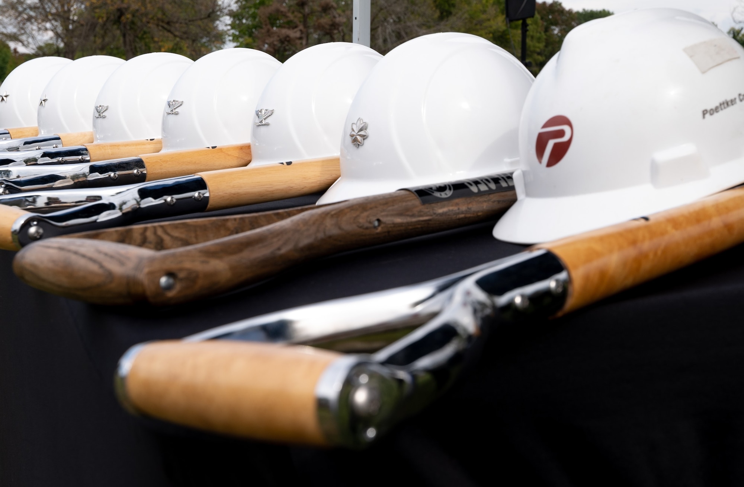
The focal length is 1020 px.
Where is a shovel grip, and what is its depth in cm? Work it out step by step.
Pixel: (228, 387)
Opposite edges: (119, 376), (313, 396)
Span in the image = sqrt((313 - 119)^2 + (396 - 376)^2) = 195 px
Actual span: about 8.4 cm
Depth = focal length * actual span / span in the image = 1020 * 8.4 / 195 = 43.9 cm
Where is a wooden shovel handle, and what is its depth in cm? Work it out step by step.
Pixel: (305, 241)
Opposite edges: (142, 280), (514, 193)
Span in the image = sqrt((514 - 142)^2 + (280 - 193)^2) = 382 px
Actual span: about 25.2 cm
Depth = focal length * actual span / span in the image = 1020 * 25.2 / 382 = 67.3 cm
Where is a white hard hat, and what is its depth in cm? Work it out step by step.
Pixel: (432, 117)
Opposite edges: (317, 201), (521, 64)
Span in the image = sqrt((521 - 317)^2 + (201 - 64)^2) = 246 px
Actual span: about 21.2 cm
Depth = focal length * actual span / span in the image = 1020 * 21.2 / 246 = 87.9 cm
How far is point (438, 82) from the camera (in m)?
0.87
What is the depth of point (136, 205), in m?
0.82
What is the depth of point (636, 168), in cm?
69.4
